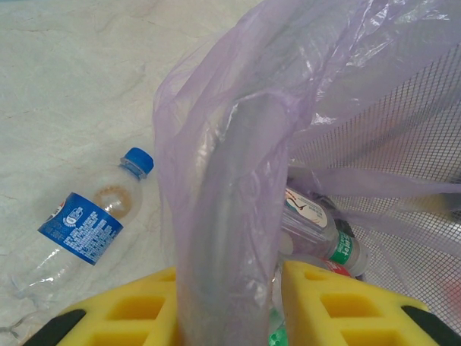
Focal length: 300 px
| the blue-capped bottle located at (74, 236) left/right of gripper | left |
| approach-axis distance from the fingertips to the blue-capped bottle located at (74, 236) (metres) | 0.13 |
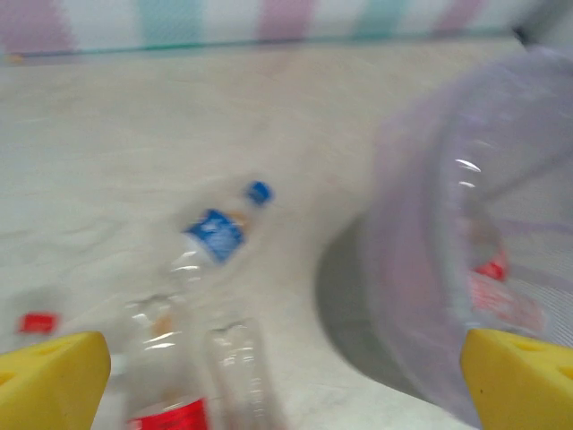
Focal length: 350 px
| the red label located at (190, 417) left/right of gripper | left |
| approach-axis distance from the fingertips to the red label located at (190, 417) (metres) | 0.13 |
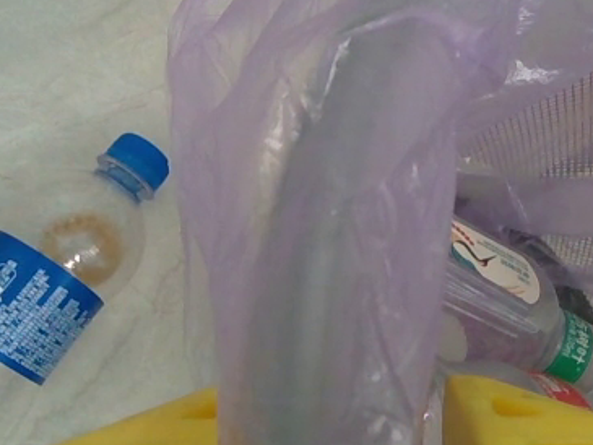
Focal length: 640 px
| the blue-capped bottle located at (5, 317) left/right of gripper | left |
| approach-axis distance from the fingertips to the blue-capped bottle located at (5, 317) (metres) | 0.13 |
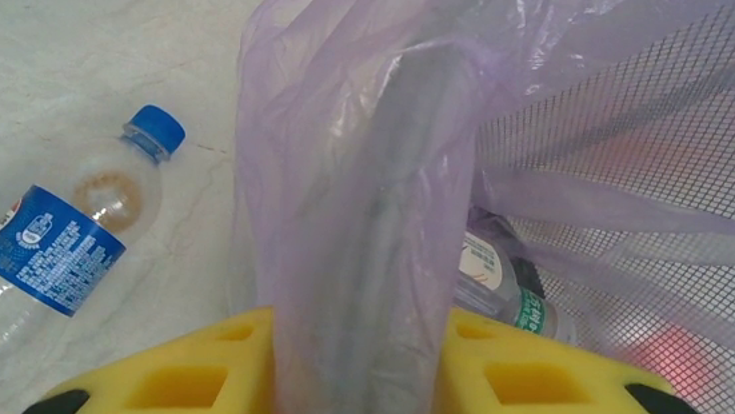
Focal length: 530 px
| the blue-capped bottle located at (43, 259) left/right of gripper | left |
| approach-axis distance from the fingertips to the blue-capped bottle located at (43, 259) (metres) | 0.12 |
